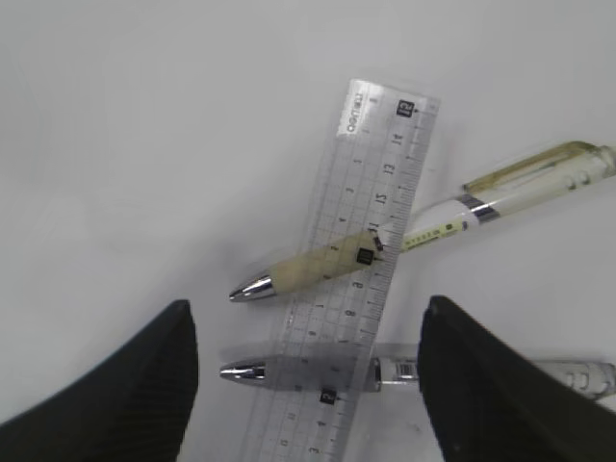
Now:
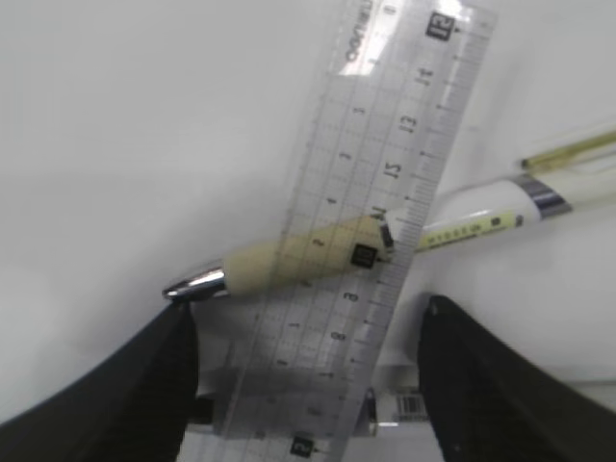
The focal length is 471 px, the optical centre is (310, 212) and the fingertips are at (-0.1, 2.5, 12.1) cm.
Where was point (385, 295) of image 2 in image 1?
[381, 282]
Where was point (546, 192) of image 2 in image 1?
[480, 204]
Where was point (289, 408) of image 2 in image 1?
[317, 367]
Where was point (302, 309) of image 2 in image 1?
[324, 294]
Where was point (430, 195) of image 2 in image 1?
[407, 214]
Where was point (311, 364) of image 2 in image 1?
[332, 334]
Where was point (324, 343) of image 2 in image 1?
[341, 318]
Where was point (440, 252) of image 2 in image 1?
[415, 251]
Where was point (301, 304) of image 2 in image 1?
[324, 291]
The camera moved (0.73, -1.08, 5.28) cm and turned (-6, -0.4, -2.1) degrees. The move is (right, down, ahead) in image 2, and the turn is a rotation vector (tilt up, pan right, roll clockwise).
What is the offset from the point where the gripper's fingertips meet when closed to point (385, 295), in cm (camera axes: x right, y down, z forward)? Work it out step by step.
Match in image 1: (381, 282)
Lens distortion: small
With the camera's turn undone = (381, 282) rotated by (6, 0.4, 2.1) degrees = (382, 235)
Parallax in y = 235 - 295 = -60 px
Pixels from centre = 235 - 212 = 23 px
Depth = (focal length · move down - pixels from centre · move ahead) / parallax = (471 · (-1.08) - 23 · 5.28) / (-60) = (-508.68 - 121.44) / (-60) = -630.12 / (-60) = 10.5 cm
Right of the camera = (x - centre x) · depth / focal length = (385 - 310) · 10.5 / 471 = 1.7 cm
Down from the camera = (y - centre y) · depth / focal length = (295 - 212) · 10.5 / 471 = 1.9 cm
Offset = (right, down, depth) - fingertips = (1.7, 1.9, 10.5) - (-0.1, 2.5, 12.1) = (1.8, -0.6, -1.6) cm
Would the fingertips close on that exact spot? maybe
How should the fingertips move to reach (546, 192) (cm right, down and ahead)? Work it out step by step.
Match in image 1: (480, 204)
Lens distortion: small
With the camera's turn undone = (480, 204) rotated by (6, 0.4, 2.1) degrees = (486, 161)
Parallax in x = 486 - 546 = -60 px
Pixels from centre = 486 - 310 = 176 px
Depth = (focal length · move right - pixels from centre · move ahead) / parallax = (471 · 0.73 - 176 · 5.28) / (-60) = (343.83 - 929.28) / (-60) = -585.45 / (-60) = 9.8 cm
Right of the camera = (x - centre x) · depth / focal length = (546 - 310) · 9.8 / 471 = 4.9 cm
Down from the camera = (y - centre y) · depth / focal length = (192 - 212) · 9.8 / 471 = -0.4 cm
Offset = (right, down, depth) - fingertips = (4.9, -0.4, 9.8) - (-0.1, 2.5, 12.1) = (5.0, -2.9, -2.3) cm
Would the fingertips close on that exact spot? no
